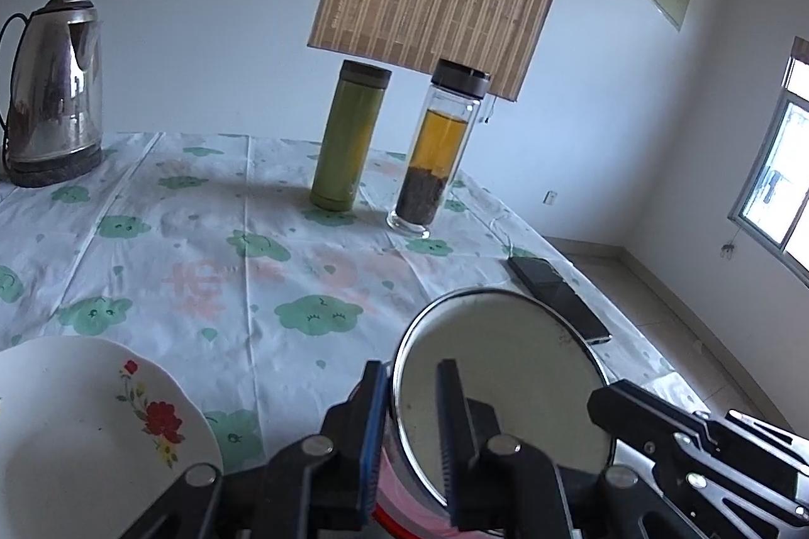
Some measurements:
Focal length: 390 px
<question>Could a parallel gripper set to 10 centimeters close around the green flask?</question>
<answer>yes</answer>
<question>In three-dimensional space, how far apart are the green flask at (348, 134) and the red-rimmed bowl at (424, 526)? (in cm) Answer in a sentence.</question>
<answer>It comes to 40.6 centimeters.</answer>
